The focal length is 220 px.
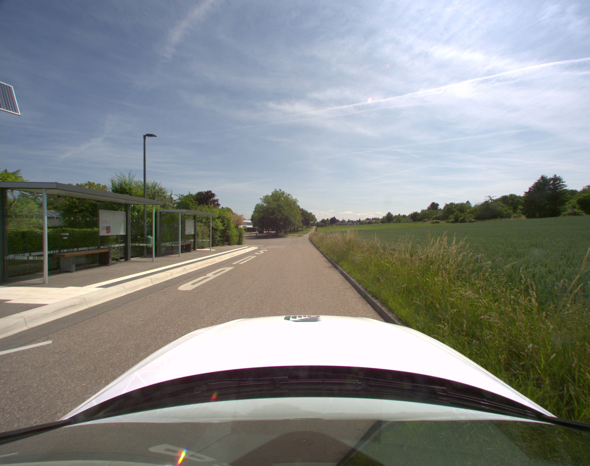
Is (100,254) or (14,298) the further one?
(100,254)

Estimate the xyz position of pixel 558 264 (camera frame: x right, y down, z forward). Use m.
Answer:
(4.13, 0.52, 3.53)

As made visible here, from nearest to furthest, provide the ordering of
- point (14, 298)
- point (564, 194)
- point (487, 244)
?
1. point (14, 298)
2. point (487, 244)
3. point (564, 194)

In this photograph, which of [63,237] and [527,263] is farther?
[63,237]

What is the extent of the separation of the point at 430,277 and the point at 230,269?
7624 millimetres

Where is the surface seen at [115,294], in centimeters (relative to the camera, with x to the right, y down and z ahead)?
(-446, 149, 535)

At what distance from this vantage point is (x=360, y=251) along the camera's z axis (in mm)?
7628

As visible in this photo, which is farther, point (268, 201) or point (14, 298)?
point (268, 201)

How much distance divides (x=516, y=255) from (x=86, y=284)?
9955 mm

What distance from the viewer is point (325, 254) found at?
13.6 metres

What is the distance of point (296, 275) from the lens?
7834 millimetres

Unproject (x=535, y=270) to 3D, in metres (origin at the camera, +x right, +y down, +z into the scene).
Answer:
(3.32, 0.54, 3.10)

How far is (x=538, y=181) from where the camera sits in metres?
57.9

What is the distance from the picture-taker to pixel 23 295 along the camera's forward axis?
4629 millimetres

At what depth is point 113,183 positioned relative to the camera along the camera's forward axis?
11.2 meters

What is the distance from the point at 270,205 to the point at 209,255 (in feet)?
187

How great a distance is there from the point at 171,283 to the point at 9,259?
12.6ft

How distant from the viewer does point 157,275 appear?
6.99m

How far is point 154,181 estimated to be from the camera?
13671mm

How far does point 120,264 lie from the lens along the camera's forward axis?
8.77 meters

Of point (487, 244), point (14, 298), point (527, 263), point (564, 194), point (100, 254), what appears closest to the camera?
point (527, 263)

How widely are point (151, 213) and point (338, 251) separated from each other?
32.3 feet

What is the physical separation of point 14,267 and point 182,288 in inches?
185
